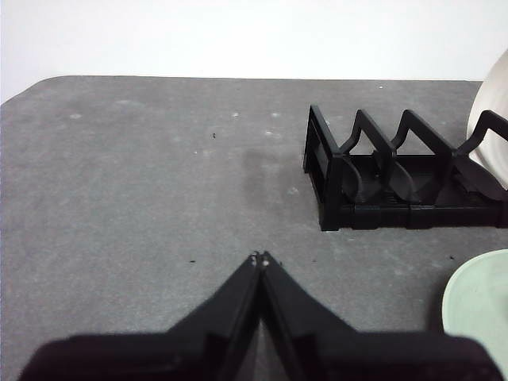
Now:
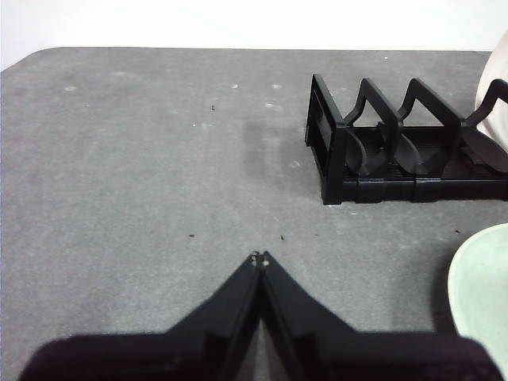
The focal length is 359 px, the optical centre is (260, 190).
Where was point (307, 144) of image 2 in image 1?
[305, 171]
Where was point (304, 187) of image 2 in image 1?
[302, 214]
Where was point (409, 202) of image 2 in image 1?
[404, 229]
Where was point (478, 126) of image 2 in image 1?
[470, 155]
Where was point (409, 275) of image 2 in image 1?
[405, 301]
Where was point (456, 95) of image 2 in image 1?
[449, 124]
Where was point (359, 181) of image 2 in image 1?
[356, 208]
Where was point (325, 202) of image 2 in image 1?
[322, 228]
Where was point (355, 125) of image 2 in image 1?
[351, 152]
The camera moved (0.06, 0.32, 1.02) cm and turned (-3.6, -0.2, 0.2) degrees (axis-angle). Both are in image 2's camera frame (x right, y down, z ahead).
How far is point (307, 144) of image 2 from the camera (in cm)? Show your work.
In image 1: (305, 171)
Lens distortion: small
Without the rotation = (305, 171) rotated by (3.6, 0.2, -0.2) degrees = (306, 148)
Parallax in y = 148 - 144 = 4 px, too small to triangulate
Depth by eye ~ 40.7 cm
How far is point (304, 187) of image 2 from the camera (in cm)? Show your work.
In image 1: (302, 214)
Lens distortion: small
Without the rotation = (302, 214) rotated by (3.6, 0.2, -0.2) degrees = (303, 191)
Parallax in y = 191 - 187 = 4 px, too small to triangulate
Depth by eye ~ 34.3 cm
